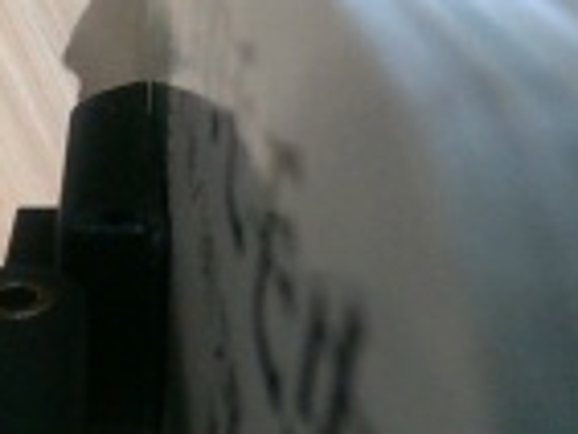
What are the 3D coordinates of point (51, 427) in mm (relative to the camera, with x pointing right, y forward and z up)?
(-18, 68, -16)

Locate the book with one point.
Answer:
(522, 227)

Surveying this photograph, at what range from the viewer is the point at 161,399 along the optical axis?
0.322 ft

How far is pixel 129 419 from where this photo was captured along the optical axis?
9.7cm

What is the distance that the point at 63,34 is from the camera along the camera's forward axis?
1.414 feet

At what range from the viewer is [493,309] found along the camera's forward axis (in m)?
0.043

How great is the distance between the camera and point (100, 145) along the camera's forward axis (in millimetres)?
110

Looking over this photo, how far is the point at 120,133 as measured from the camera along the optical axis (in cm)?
11.4

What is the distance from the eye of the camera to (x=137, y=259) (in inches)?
3.72

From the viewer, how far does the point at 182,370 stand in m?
0.092
